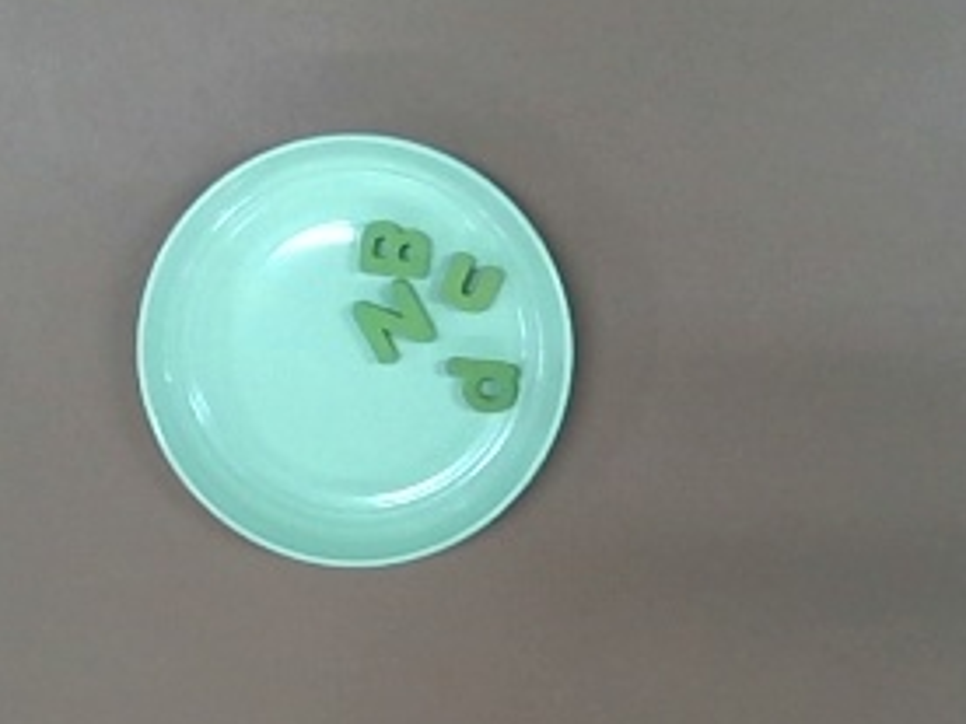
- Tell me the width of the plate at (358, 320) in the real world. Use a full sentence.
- From the image, the width of the plate at (358, 320) is estimated at 19.9 centimetres.
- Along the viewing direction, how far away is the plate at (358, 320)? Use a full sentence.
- Measured from the camera, the plate at (358, 320) is 63.6 centimetres away.
